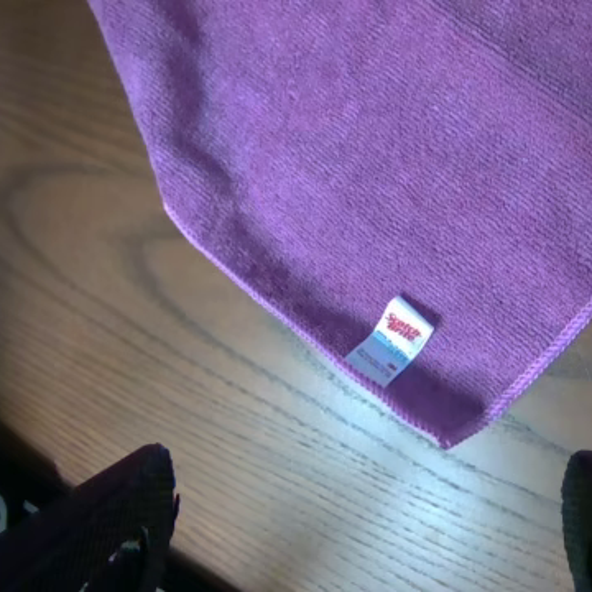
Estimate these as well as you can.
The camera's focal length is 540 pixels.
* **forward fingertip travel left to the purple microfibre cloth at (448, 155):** 136 millimetres.
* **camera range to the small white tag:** 222 millimetres.
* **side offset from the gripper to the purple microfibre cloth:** Right 31 millimetres.
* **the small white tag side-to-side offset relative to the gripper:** Right 8 millimetres.
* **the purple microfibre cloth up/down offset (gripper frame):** Up 35 millimetres.
